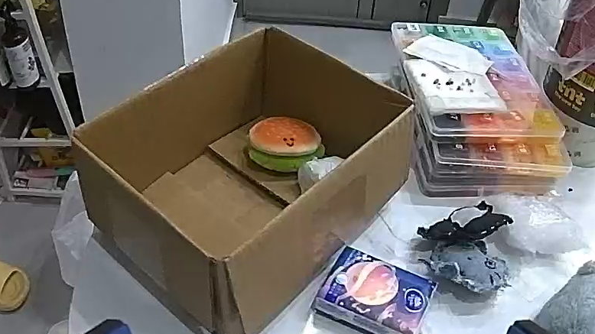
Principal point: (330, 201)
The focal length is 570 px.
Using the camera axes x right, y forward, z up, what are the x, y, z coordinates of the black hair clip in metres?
(0.098, 0.428, -0.033)
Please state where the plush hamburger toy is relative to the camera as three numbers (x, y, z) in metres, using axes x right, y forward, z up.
(-0.031, 0.450, 0.037)
